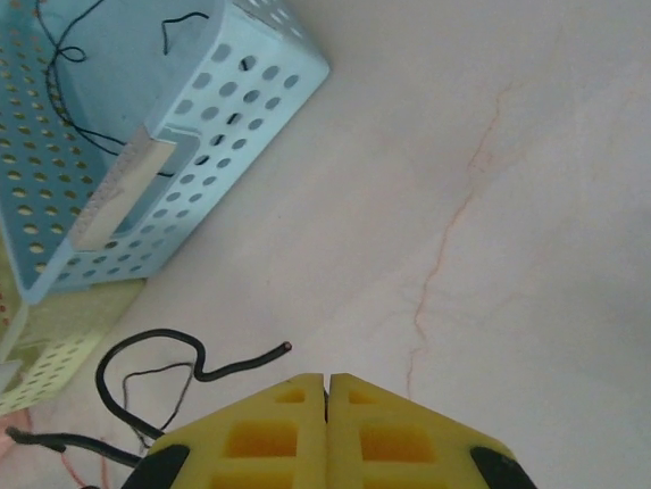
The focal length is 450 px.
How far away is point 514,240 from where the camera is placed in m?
0.178

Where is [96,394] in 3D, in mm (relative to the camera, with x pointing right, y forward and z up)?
(-192, 372, -125)

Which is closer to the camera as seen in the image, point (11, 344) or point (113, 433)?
point (11, 344)

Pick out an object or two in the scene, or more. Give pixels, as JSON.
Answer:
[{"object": "loose black cable", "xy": [156, 332]}]

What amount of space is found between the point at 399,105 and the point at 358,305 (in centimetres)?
9.7

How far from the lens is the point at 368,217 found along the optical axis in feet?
0.710

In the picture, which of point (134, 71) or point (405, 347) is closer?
point (405, 347)

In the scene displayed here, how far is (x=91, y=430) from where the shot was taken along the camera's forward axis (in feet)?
1.240

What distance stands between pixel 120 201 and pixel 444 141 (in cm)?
15.1

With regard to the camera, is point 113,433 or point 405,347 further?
point 113,433

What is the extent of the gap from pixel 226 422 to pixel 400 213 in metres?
0.151

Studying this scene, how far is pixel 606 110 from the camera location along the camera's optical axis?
0.520 feet

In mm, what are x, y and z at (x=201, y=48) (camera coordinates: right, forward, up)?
(-46, 162, 72)

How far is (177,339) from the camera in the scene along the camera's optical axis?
306 mm

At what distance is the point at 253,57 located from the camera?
0.591 feet

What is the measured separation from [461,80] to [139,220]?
0.181m

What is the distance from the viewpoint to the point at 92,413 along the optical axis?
37.6cm

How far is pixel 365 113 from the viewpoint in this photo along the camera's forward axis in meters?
0.216
